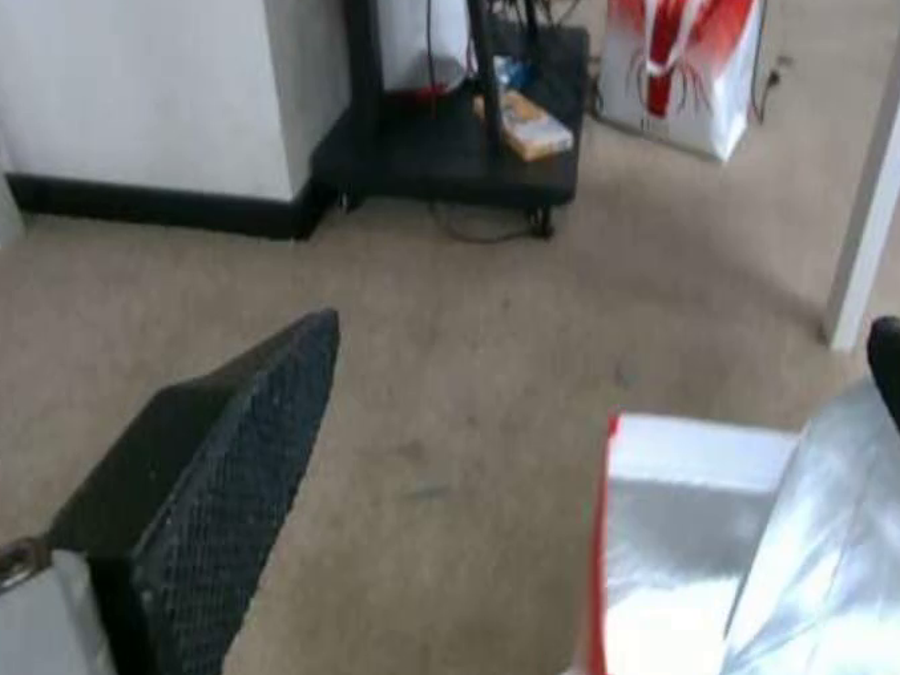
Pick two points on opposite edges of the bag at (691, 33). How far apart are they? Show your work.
Actual span ≈ 28.9 cm
Edges: (606, 22), (756, 42)
Apparent span = √((756 − 606)² + (42 − 22)²) = 151 px
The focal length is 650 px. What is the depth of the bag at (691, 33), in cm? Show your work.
Depth = focal length × actual span / apparent span = 650 × 28.9 / 151 = 124.4 cm
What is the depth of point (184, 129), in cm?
92.4
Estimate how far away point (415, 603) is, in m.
0.583
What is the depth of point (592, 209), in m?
1.103
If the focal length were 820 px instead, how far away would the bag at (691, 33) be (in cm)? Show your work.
Depth = focal length × actual span / apparent span = 820 × 28.9 / 151 = 156.9 cm
